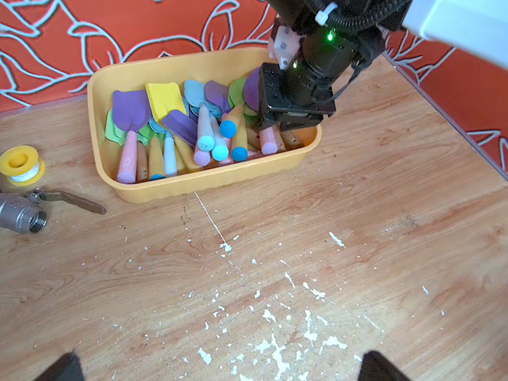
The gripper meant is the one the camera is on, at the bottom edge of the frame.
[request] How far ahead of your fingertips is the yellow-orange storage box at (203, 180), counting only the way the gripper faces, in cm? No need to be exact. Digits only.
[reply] 34
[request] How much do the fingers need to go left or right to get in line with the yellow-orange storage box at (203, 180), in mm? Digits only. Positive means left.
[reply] 22
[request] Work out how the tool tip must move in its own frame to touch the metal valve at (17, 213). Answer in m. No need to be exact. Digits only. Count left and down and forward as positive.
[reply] (0.27, 0.10, 0.28)
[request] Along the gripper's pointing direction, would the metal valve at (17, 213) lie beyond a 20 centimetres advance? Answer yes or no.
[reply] Yes.
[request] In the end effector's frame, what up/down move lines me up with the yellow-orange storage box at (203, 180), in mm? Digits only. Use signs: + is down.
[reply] 77
